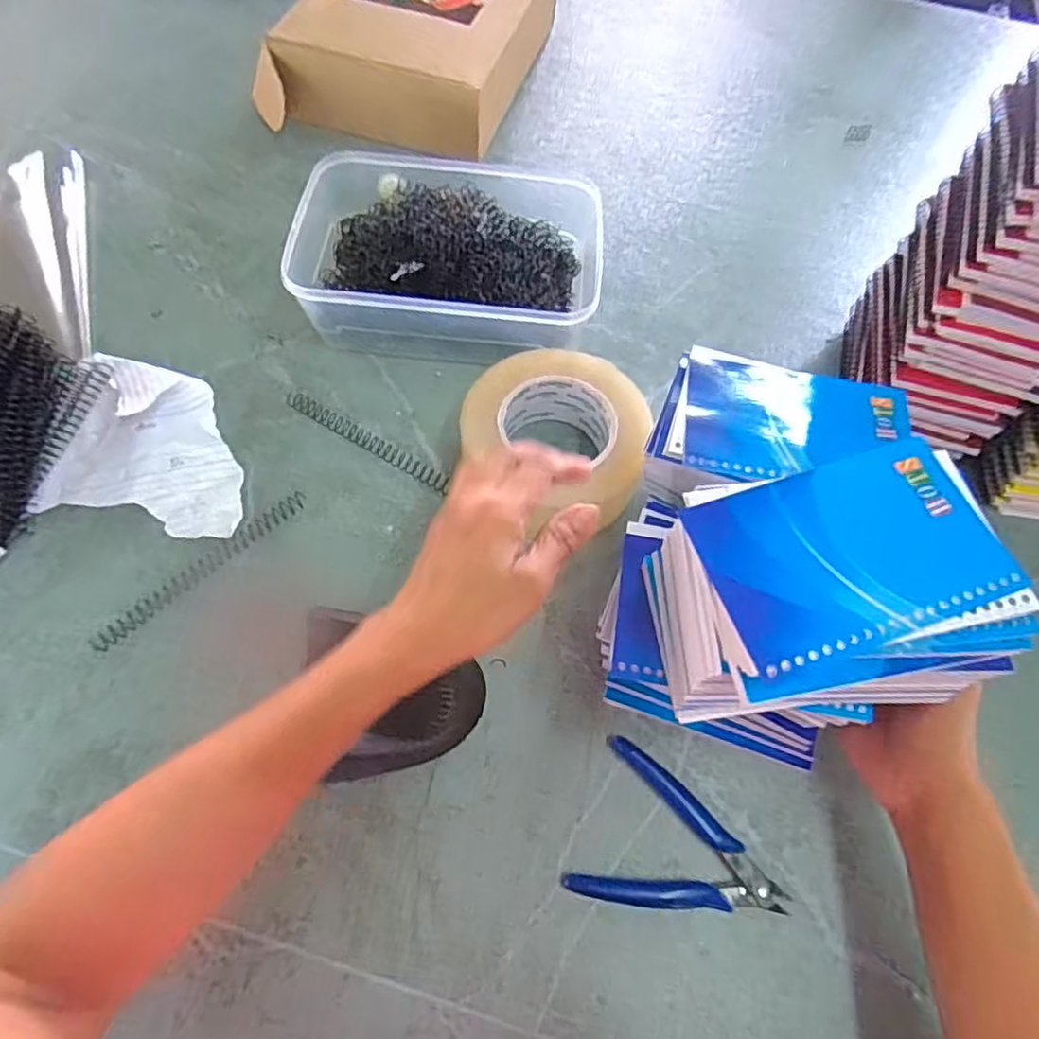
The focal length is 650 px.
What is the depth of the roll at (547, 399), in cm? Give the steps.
Endpoints: (458, 428), (652, 428)
Actual size: about 13.8 cm
Size in the image = 652 - 458 = 194 px
Depth = focal length * actual size / size in the image = 650 * 13.8 / 194 = 46.2 cm
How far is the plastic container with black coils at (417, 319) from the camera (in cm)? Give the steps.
Endpoints: (284, 244), (603, 276)
Actual size: about 26.1 cm
Size in the image = sqrt((603 - 284)^2 + (276 - 244)^2) = 321 px
Depth = focal length * actual size / size in the image = 650 * 26.1 / 321 = 52.9 cm
